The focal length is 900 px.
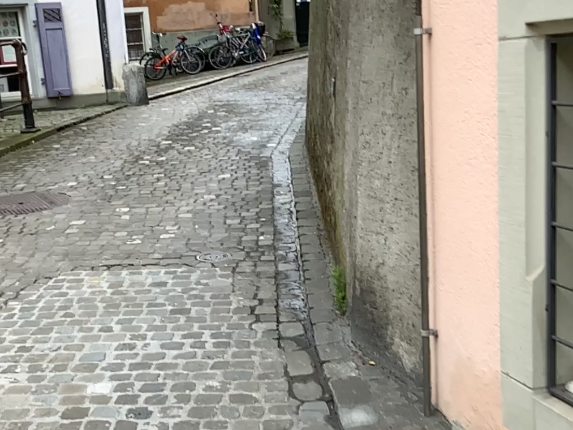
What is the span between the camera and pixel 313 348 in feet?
12.0

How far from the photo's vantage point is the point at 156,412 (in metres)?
3.15

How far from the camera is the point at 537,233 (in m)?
2.33

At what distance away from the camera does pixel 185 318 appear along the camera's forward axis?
4087 millimetres

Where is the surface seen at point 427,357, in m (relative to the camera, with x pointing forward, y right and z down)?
(3.11, 0.48, 0.49)

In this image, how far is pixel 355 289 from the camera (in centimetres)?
417

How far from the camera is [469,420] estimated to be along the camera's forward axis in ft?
9.18

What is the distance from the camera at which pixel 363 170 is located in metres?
3.78

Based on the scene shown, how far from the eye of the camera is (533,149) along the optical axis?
2299mm

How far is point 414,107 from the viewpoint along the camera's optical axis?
127 inches
